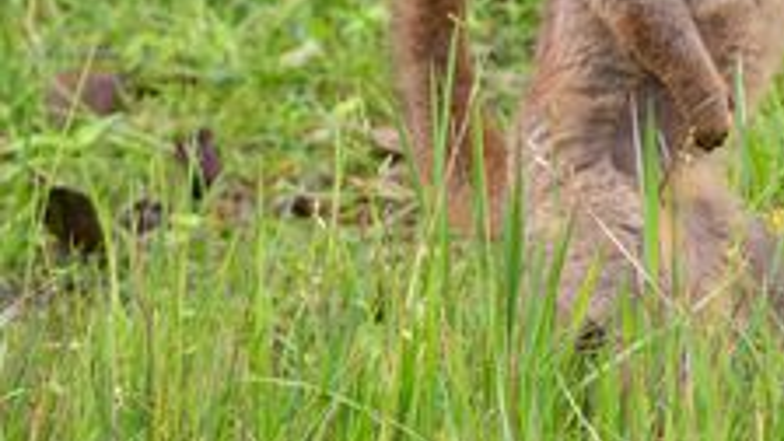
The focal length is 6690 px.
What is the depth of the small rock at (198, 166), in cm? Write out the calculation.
Endpoints: (186, 132), (211, 189)
Actual size ≈ 11.6 cm
Size in pixels = sqrt((211 - 186)^2 + (189 - 132)^2) = 62 px
Distance from the camera = focal length * actual size / size in pixels = 6690 * 11.6 / 62 = 1251.7 cm
